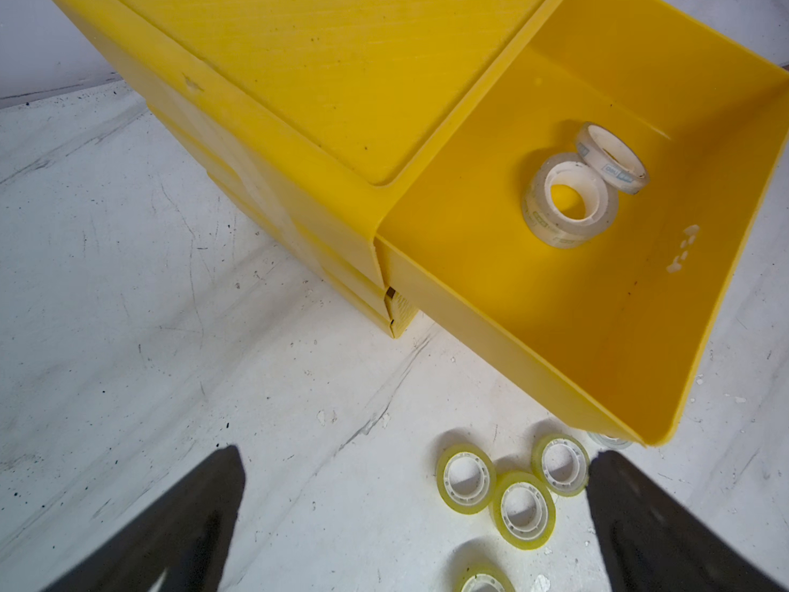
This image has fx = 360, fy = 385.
How far left/right must the TCP travel to sit in line with the yellow-green tape roll @ x=522, y=501 (cm)? Reply in plain English.
Compared with the fingertips, the yellow-green tape roll @ x=522, y=501 sits off to the side by 8.3 centimetres right.
How far ahead of the fingertips, along the gripper's axis, is the yellow-green tape roll @ x=522, y=501 (cm)? Reply in plain English.
The approach depth from the fingertips to the yellow-green tape roll @ x=522, y=501 is about 11.7 centimetres.
